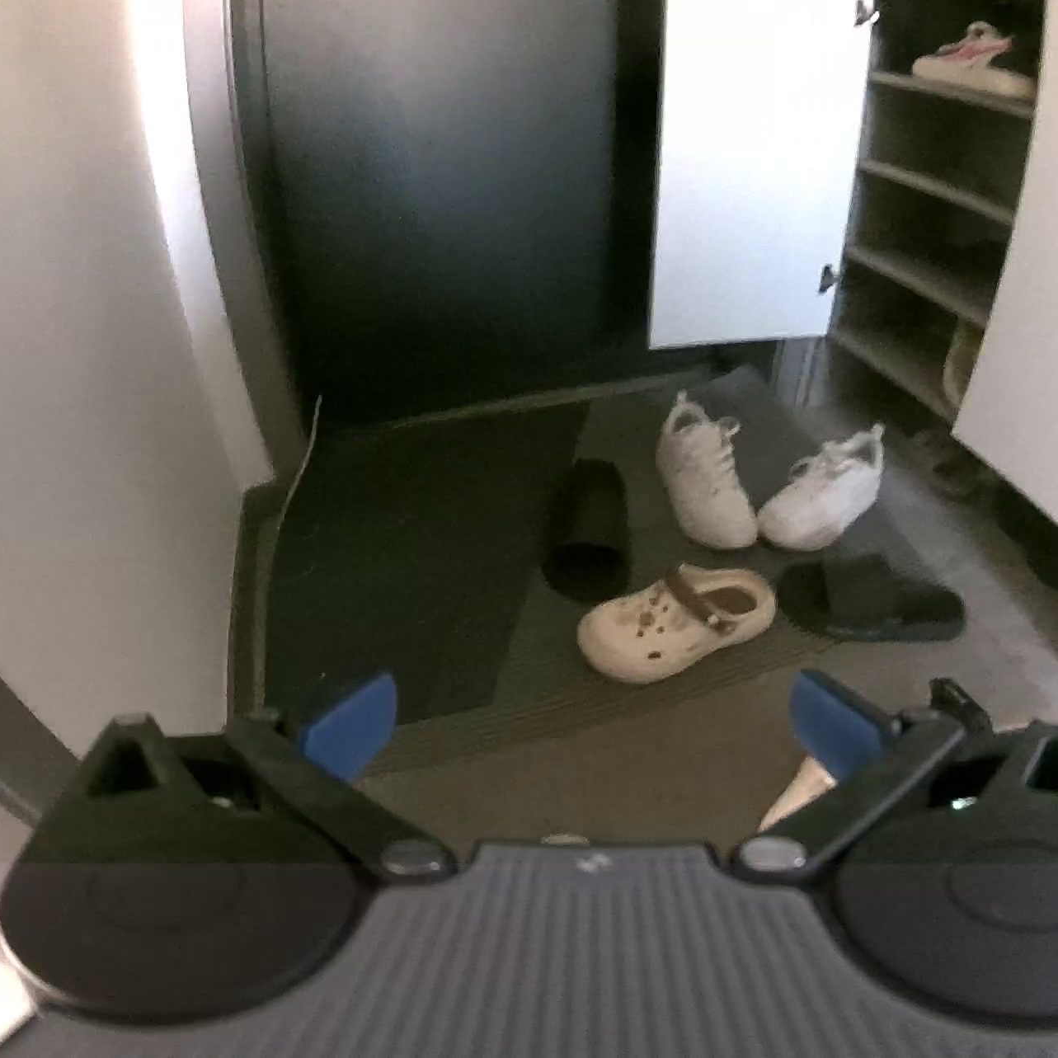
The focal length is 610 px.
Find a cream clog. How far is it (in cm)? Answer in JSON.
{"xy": [674, 622], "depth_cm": 69.5}
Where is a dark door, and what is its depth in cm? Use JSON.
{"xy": [439, 176], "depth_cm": 87.9}
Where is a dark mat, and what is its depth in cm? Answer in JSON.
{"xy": [406, 556], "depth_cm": 86.1}
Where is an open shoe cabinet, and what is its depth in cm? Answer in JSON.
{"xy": [925, 209], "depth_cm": 95.9}
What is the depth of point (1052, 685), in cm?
68.7
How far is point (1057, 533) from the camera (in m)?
0.841
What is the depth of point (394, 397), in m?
1.103
